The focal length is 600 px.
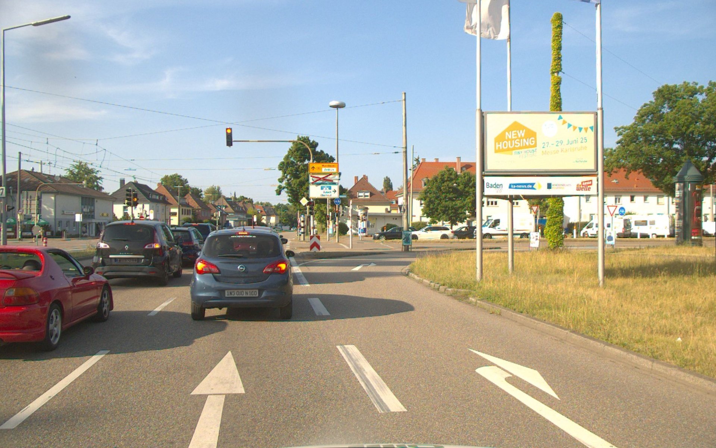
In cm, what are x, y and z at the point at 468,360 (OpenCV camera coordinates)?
(125, 160, 723)

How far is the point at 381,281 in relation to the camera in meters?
17.7

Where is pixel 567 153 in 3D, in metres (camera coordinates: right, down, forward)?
(5.38, -1.67, 15.87)

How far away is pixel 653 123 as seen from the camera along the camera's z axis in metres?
56.7

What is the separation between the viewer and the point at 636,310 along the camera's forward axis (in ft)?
37.3

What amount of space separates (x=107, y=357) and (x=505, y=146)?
11483mm

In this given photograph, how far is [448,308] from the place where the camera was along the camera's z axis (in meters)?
12.1

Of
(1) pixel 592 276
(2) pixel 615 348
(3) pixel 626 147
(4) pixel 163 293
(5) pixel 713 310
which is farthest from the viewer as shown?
(3) pixel 626 147

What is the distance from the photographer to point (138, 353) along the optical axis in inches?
291

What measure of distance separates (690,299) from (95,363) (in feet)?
35.4

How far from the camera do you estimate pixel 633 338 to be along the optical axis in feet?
27.1

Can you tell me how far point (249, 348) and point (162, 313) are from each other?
3.72m

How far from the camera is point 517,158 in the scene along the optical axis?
51.9 ft

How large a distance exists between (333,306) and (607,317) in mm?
5150

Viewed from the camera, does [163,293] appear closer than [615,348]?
No

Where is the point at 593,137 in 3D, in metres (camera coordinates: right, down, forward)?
(6.07, -2.08, 15.92)

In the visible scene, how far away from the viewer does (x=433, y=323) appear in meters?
10.1

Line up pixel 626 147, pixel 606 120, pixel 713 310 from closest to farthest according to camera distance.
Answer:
pixel 713 310 < pixel 606 120 < pixel 626 147

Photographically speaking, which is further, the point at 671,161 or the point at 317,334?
the point at 671,161

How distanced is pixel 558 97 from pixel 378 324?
967 inches

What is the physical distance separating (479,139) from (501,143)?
23.1 inches

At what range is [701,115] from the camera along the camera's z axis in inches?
1988

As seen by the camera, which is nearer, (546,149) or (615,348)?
(615,348)
